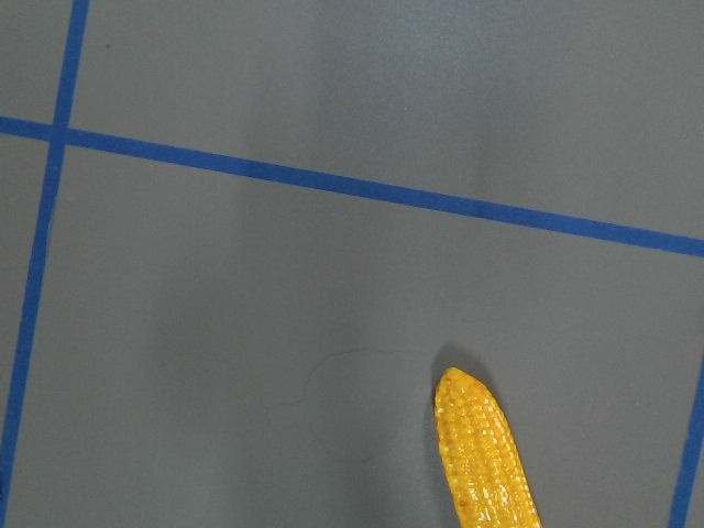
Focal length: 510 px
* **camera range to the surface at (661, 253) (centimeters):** 28.9
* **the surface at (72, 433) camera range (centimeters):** 30.9
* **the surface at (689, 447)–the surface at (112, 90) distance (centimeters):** 39.5
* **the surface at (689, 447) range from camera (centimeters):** 29.3
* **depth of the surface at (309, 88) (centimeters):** 29.5
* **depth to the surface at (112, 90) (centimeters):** 30.0
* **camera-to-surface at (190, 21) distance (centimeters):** 29.6
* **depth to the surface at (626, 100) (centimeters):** 28.7
